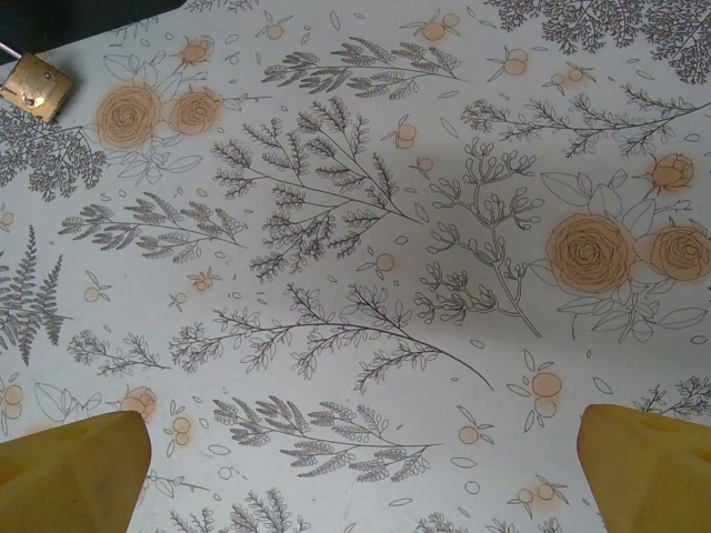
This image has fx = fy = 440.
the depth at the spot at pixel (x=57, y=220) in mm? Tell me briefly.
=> It's about 244 mm away.
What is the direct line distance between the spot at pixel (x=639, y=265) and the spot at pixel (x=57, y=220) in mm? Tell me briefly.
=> About 307 mm apart.
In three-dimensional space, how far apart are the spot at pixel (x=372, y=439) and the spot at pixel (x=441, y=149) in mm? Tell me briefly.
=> Roughly 147 mm.
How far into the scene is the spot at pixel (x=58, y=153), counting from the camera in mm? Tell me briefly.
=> Its depth is about 251 mm.
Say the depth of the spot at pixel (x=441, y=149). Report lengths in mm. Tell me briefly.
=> It's roughly 223 mm from the lens.
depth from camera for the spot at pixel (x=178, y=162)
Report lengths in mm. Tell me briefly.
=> I'd estimate 241 mm.
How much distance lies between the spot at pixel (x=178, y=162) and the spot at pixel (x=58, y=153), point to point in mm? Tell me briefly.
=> The distance is about 77 mm.
